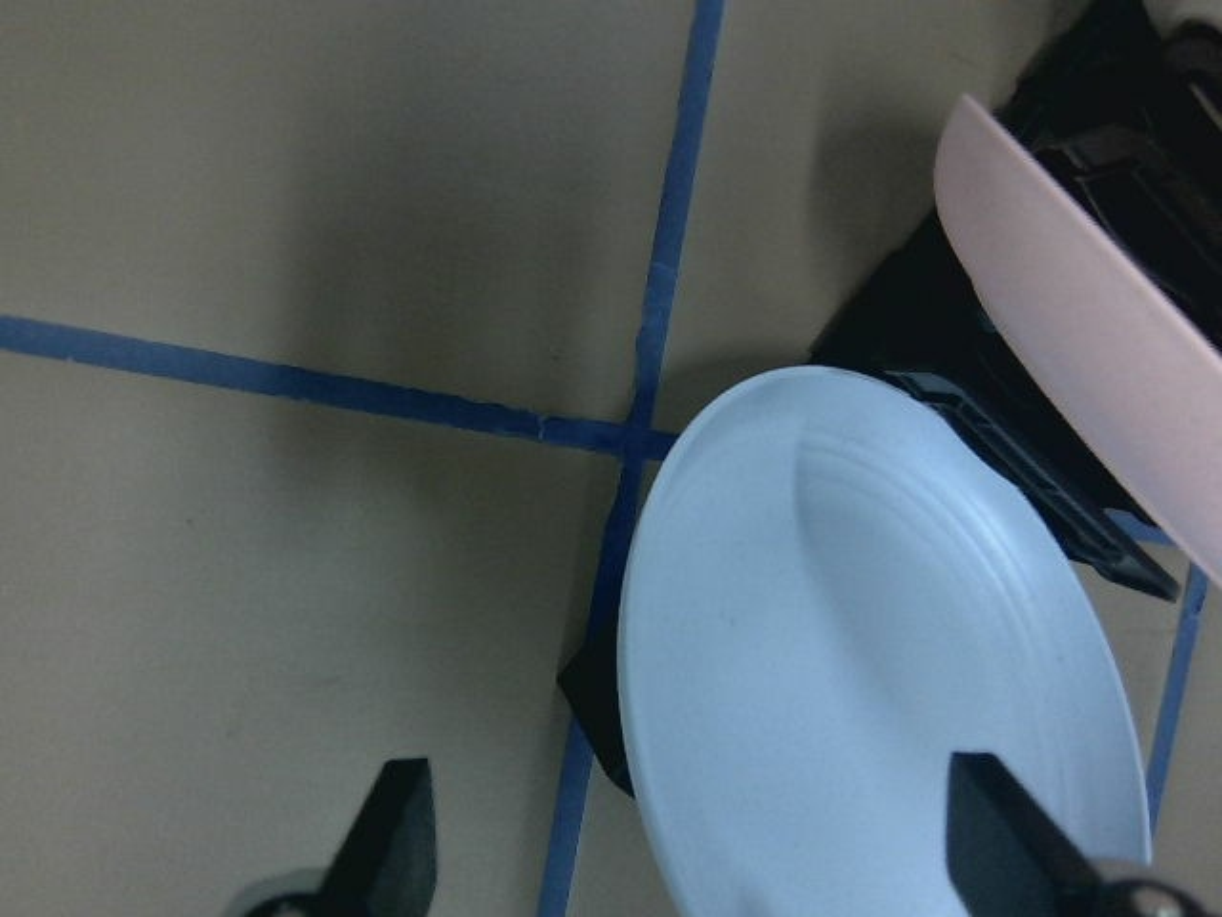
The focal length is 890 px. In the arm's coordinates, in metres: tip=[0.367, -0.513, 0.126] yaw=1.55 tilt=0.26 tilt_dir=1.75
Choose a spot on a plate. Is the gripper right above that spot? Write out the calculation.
Plate: pixel (854, 610)
Where the gripper would land: (623, 702)
Offset right in the picture ≈ 0.091 m
Offset up in the picture ≈ 0.002 m
Picture right, in the arm's axes = (cos(yaw), sin(yaw)) = (cos(1.55), sin(1.55)) = (0.021, 1.000)
Picture up, in the arm's axes = (-sin(yaw), cos(yaw)) = (-1.000, 0.021)
Move = offset right × picture right + offset up × picture up = 0.091 × (0.021, 1.000) + 0.002 × (-1.000, 0.021) = (0.000, 0.091) m
Target = tip + move = (0.367, -0.513) + (0.000, 0.091) = (0.367, -0.422) m
Length of the move = √(0.000² + 0.091²) = 0.091 m
Lined up (within 0.02 m)? 0.091 ≥ 0.02, so no
